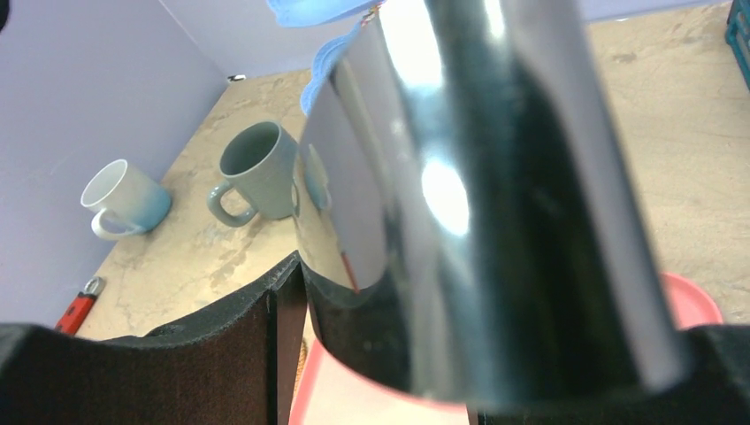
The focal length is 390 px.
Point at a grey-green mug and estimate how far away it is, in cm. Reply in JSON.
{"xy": [261, 164], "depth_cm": 42.8}
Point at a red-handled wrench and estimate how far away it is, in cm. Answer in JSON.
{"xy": [78, 308], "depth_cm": 54.9}
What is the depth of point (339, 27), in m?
0.631
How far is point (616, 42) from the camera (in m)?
0.424
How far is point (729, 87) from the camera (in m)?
0.342
